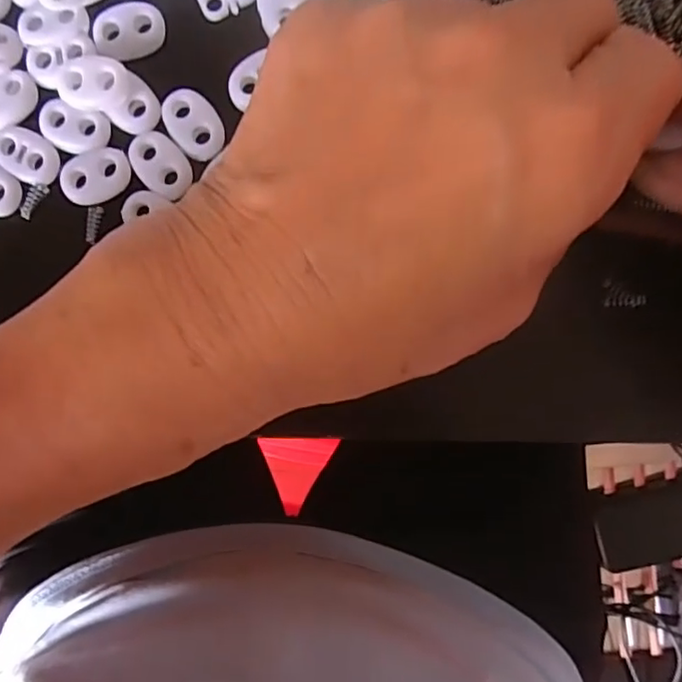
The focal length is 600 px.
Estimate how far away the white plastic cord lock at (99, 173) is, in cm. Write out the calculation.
Opposite edges: (59, 176), (131, 176)
Actual size ≈ 2.2 cm
Size in the image = 131 - 59 = 72 px
Depth = focal length × actual size / size in the image = 600 × 2.2 / 72 = 18.3 cm
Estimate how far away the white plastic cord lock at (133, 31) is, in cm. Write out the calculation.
Opposite edges: (92, 31), (165, 31)
Actual size ≈ 2.3 cm
Size in the image = 165 - 92 = 73 px
Depth = focal length × actual size / size in the image = 600 × 2.3 / 73 = 18.9 cm
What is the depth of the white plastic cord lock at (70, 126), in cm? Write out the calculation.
Opposite edges: (38, 117), (109, 139)
Actual size ≈ 2.3 cm
Size in the image = √((109 - 38)² + (139 - 117)²) = 74 px
Depth = focal length × actual size / size in the image = 600 × 2.3 / 74 = 18.6 cm
